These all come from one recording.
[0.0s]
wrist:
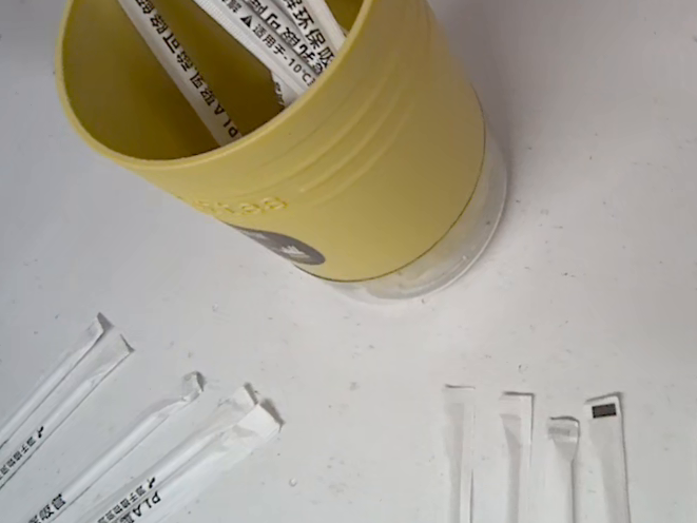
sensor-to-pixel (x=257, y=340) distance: 38.0 cm
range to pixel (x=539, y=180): 33.5 cm
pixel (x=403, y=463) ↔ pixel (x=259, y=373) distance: 8.9 cm
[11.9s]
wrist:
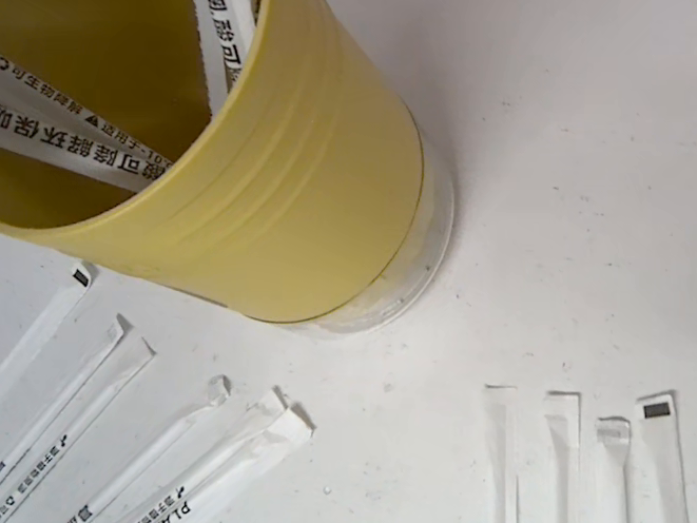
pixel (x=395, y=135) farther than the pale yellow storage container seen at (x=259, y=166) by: 5.9 cm
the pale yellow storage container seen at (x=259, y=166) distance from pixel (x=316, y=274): 5.9 cm
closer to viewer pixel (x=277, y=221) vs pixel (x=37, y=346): pixel (x=277, y=221)
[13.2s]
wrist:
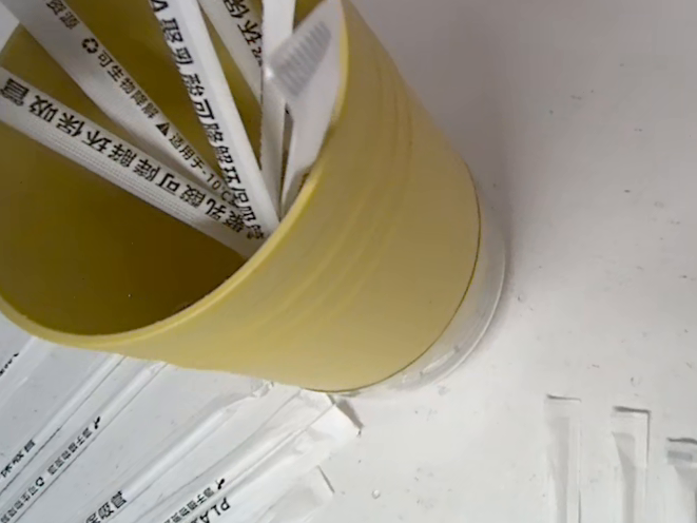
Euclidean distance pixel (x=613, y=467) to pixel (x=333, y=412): 12.3 cm
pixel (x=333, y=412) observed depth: 32.4 cm
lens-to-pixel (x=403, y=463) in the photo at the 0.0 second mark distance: 32.4 cm
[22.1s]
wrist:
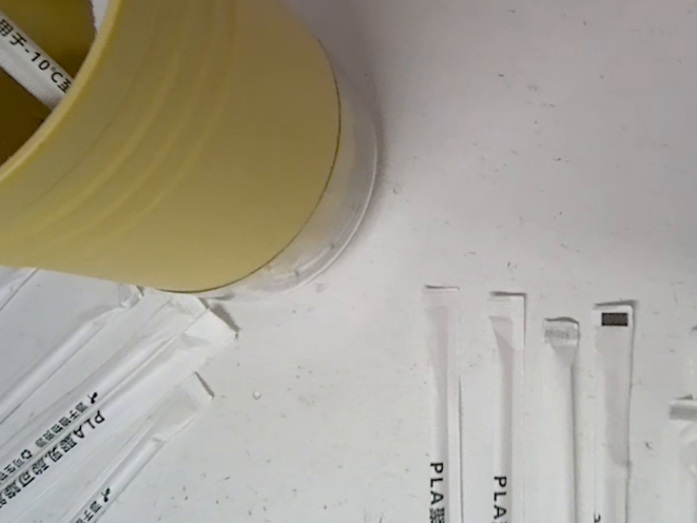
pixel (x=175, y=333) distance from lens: 33.3 cm
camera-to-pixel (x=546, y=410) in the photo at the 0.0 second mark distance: 30.0 cm
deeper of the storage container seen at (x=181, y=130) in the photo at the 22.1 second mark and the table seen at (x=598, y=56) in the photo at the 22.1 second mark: the table
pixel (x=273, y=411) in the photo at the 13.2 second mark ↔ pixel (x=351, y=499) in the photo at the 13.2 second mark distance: 5.4 cm
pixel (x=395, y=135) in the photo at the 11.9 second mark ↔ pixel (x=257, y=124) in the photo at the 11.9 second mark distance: 7.8 cm
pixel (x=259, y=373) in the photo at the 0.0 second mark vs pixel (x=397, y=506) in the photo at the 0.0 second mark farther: pixel (x=259, y=373) in the photo at the 0.0 second mark
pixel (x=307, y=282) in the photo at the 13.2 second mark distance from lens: 18.5 cm
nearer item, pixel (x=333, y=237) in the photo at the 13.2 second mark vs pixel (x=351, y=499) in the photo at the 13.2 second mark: pixel (x=333, y=237) in the photo at the 13.2 second mark
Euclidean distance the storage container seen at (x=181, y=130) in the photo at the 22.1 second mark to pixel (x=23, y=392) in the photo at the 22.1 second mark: 21.1 cm
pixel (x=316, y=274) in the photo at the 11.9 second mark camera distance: 26.3 cm
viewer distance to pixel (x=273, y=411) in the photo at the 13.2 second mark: 34.1 cm
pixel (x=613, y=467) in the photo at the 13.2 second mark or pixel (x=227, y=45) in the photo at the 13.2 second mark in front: pixel (x=227, y=45) in the photo at the 13.2 second mark
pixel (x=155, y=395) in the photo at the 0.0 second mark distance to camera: 39.7 cm
